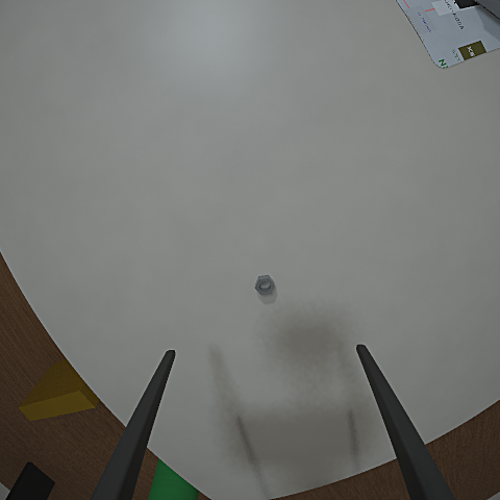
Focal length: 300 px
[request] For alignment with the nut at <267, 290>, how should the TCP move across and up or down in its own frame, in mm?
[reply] right: 2 millimeters, up: 0 millimeters
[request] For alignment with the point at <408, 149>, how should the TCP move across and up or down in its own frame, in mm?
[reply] right: 108 millimeters, up: 107 millimeters
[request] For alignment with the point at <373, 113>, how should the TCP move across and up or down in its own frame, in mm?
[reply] right: 79 millimeters, up: 132 millimeters
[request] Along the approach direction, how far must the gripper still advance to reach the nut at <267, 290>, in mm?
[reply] about 73 millimeters
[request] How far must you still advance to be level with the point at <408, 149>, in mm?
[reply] about 85 millimeters
